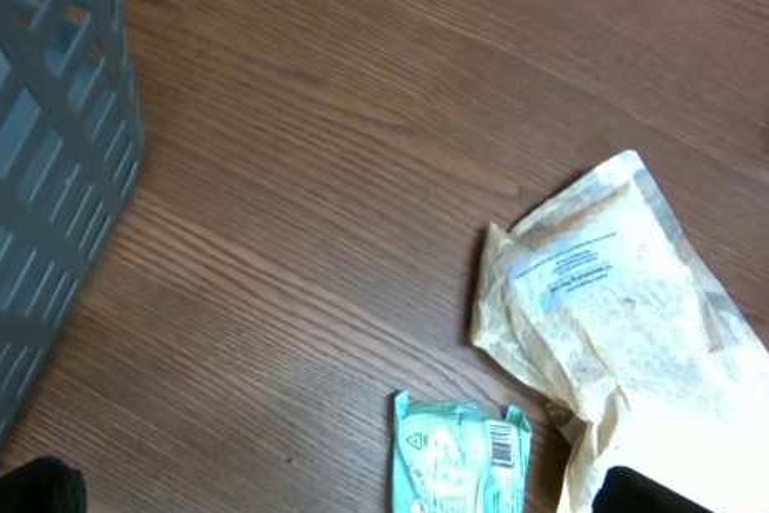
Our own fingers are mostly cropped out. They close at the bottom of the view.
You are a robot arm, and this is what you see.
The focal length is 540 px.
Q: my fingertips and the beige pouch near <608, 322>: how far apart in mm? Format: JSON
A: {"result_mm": 246}
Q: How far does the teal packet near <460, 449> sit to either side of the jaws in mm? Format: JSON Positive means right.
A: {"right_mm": 70}
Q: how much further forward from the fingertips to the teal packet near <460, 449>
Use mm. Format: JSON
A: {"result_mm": 158}
